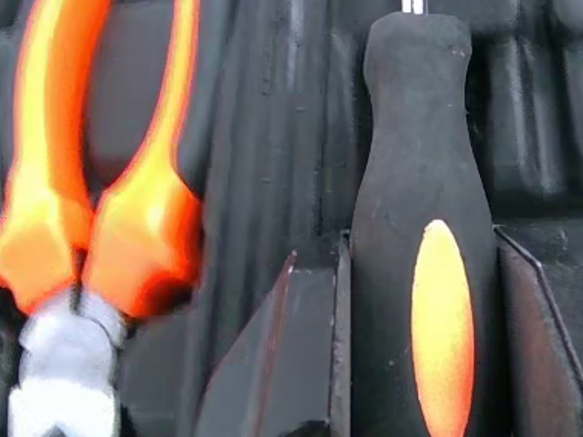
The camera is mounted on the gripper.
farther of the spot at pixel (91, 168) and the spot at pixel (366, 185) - the spot at pixel (91, 168)
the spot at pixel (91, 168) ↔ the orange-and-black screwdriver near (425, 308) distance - 85 millimeters
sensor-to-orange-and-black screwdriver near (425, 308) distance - 77 millimeters
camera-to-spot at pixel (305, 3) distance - 123 millimeters
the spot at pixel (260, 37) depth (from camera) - 122 millimeters
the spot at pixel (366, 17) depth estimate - 123 millimeters
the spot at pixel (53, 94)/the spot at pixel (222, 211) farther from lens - the spot at pixel (53, 94)
